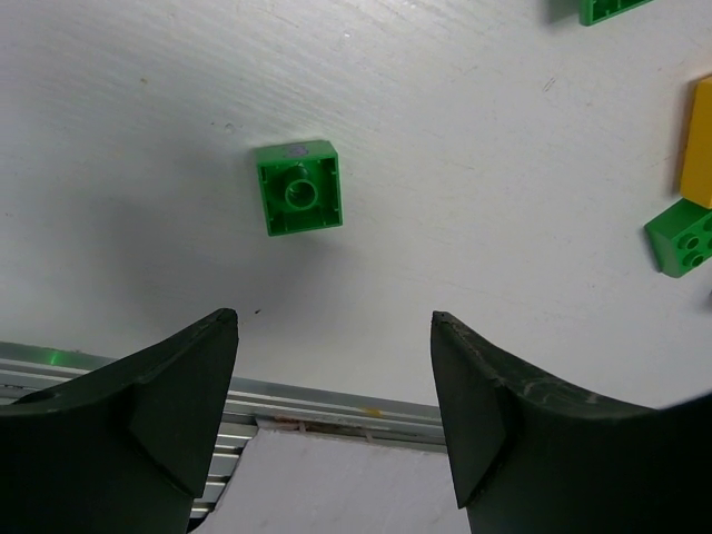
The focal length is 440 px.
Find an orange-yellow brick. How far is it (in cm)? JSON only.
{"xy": [695, 183], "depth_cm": 23.1}
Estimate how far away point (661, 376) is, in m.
0.35
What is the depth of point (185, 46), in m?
0.16
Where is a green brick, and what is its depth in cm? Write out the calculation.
Position in the image: (297, 172)
Endpoints: (294, 144), (307, 230)
Apparent span = sqrt((307 - 294)^2 + (230 - 144)^2) = 87 px
Physical span: about 3.5 cm
Distance = focal length * physical span / apparent span = 440 * 3.5 / 87 = 17.7 cm
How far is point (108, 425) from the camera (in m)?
0.07
